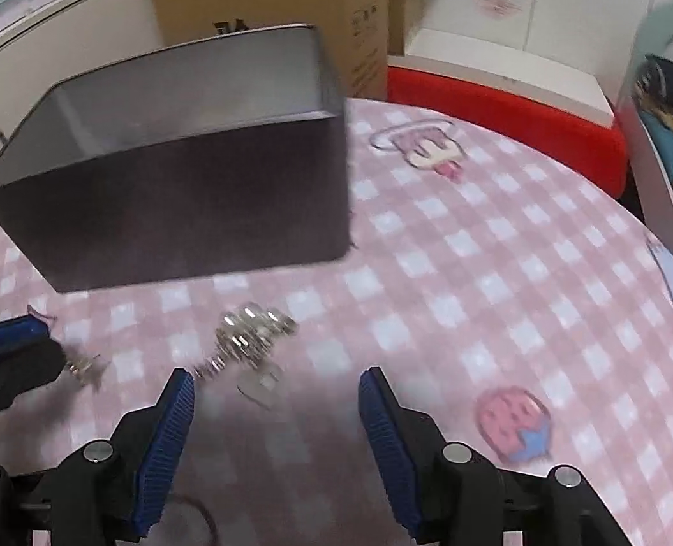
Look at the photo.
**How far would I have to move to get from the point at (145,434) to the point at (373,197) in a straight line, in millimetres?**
142 millimetres

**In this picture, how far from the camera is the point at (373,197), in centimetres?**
18.3 centimetres

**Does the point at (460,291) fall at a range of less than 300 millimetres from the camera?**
yes

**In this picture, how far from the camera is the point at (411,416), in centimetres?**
9.5 centimetres

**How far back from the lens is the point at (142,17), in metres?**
0.676 metres

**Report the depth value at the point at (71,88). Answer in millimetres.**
158 millimetres

